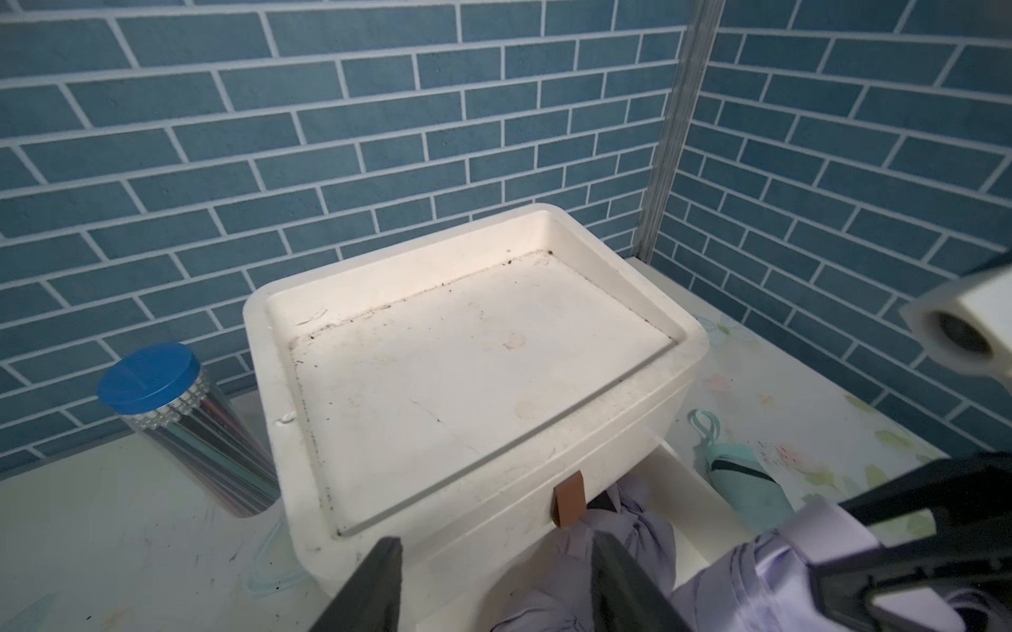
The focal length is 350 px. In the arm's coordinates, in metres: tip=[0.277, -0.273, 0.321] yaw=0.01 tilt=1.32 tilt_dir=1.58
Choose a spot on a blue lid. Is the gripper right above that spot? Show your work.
Blue lid: pixel (153, 376)
Where the gripper would land: (492, 618)
Gap right in the image ≈ -0.289 m
Gap up in the image ≈ 0.169 m
Image right, in the arm's axes = (cos(yaw), sin(yaw)) = (cos(0.01), sin(0.01)) = (1.000, 0.010)
Image up, in the arm's axes = (-sin(yaw), cos(yaw)) = (-0.010, 1.000)
Move = gap right · image right + gap up · image up = -0.289 · (1.000, 0.010) + 0.169 · (-0.010, 1.000) = (-0.291, 0.166) m
New position = tip + move = (0.277, -0.273) + (-0.291, 0.166) = (-0.014, -0.107) m
Distance to move = √((-0.291)² + 0.166²) = 0.335 m
Lined up (within 0.02 m)? 0.335 ≥ 0.02, so no
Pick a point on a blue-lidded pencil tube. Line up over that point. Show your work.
Blue-lidded pencil tube: pixel (170, 402)
Where the gripper would land: (492, 618)
Gap right in the image ≈ -0.273 m
Gap up in the image ≈ 0.155 m
Image right, in the arm's axes = (cos(yaw), sin(yaw)) = (cos(0.01), sin(0.01)) = (1.000, 0.010)
Image up, in the arm's axes = (-sin(yaw), cos(yaw)) = (-0.010, 1.000)
Move = gap right · image right + gap up · image up = -0.273 · (1.000, 0.010) + 0.155 · (-0.010, 1.000) = (-0.275, 0.152) m
New position = tip + move = (0.277, -0.273) + (-0.275, 0.152) = (0.002, -0.121) m
Distance to move = √((-0.275)² + 0.152²) = 0.314 m
Already lined up (within 0.02 m)? 0.314 ≥ 0.02, so no
